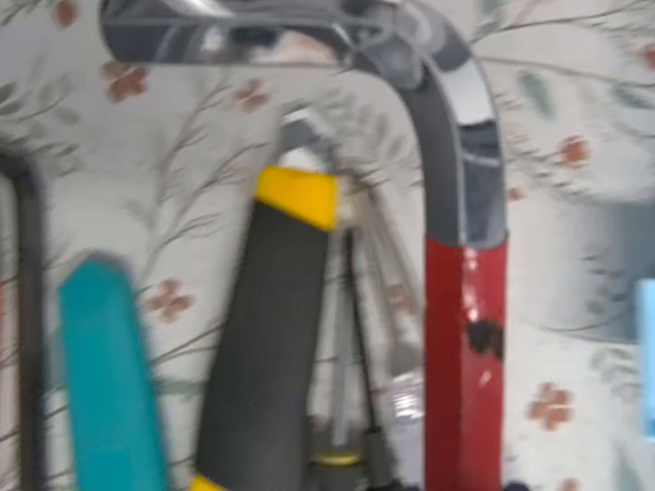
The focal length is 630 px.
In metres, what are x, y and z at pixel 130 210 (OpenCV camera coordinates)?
(-0.068, -0.013, 0.248)

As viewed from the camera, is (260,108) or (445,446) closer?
(445,446)

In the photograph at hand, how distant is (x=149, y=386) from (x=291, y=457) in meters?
0.054

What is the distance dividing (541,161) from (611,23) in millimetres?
64

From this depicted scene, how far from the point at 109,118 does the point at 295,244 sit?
0.273 ft

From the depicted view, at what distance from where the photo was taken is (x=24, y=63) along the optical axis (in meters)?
0.252

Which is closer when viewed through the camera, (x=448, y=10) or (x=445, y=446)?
(x=445, y=446)

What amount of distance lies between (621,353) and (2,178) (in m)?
0.236

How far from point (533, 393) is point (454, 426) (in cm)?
17.3

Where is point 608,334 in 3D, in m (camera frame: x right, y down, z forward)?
(0.111, 0.033, 0.235)

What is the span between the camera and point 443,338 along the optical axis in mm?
78

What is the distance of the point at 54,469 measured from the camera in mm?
247

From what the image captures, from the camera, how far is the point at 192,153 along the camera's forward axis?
247 millimetres

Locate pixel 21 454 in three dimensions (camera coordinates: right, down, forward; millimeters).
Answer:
(-98, 63, 246)

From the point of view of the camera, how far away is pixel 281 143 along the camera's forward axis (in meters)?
0.244

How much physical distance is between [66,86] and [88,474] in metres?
0.126

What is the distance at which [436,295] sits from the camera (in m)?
0.077

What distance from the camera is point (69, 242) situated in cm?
24.9

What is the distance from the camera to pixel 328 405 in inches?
9.39

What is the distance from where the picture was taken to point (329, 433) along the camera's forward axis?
0.235 meters
